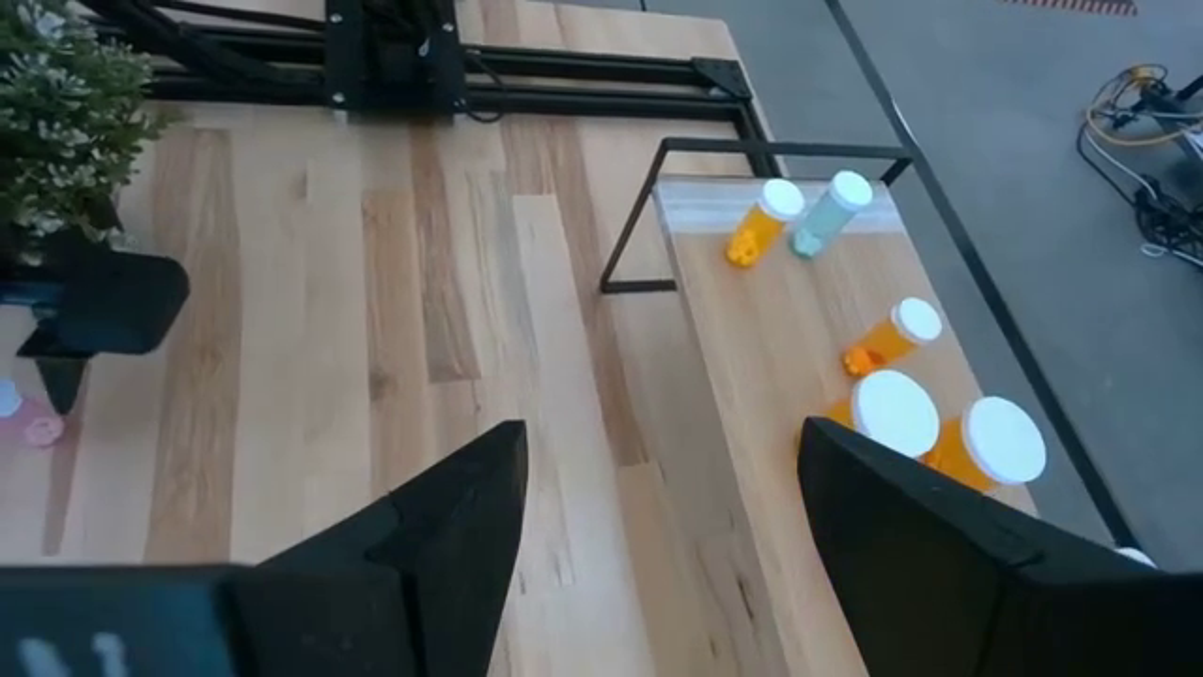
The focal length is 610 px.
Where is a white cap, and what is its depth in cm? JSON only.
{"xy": [895, 420], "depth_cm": 29.9}
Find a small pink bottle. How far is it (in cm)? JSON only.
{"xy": [31, 424], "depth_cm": 38.6}
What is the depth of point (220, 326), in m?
0.447
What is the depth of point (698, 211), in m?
0.417
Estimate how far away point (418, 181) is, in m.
0.550
